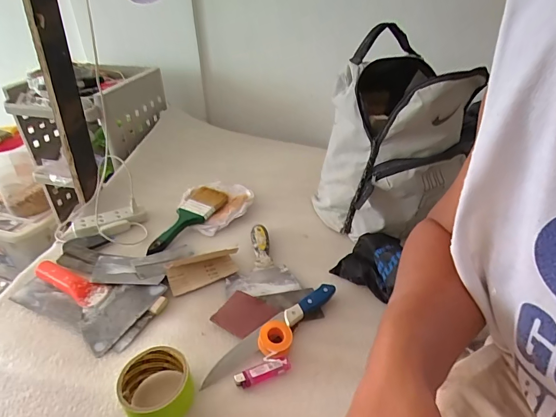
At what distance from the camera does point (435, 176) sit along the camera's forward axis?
67.3cm

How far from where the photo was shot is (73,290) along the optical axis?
0.62 meters

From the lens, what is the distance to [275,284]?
2.194 ft

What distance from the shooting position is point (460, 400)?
13.61 inches

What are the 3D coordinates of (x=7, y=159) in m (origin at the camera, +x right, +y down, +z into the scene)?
(-0.854, -0.155, 1.200)

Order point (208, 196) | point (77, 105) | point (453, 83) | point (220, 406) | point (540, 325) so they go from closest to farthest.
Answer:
point (540, 325), point (220, 406), point (453, 83), point (77, 105), point (208, 196)

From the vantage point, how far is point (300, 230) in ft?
2.65

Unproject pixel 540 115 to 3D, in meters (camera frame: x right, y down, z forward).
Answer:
(0.158, -0.056, 0.229)

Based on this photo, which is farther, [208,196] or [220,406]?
[208,196]

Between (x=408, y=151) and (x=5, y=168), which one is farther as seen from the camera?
(x=5, y=168)

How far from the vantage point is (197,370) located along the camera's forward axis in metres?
0.54

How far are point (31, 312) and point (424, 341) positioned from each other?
0.62m

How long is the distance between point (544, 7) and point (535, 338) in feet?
0.71

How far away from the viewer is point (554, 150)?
22.3 centimetres

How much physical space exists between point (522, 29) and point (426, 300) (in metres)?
0.20

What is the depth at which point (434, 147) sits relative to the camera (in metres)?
0.64

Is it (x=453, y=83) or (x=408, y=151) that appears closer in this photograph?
(x=453, y=83)

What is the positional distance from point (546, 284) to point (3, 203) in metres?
1.53

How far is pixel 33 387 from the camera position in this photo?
520mm

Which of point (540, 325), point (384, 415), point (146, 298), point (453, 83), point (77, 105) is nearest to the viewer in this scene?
point (384, 415)

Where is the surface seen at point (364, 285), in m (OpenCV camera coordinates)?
(0.149, 0.133, 0.657)

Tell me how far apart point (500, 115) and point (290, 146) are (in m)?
0.93

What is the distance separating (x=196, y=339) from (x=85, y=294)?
20.2 centimetres
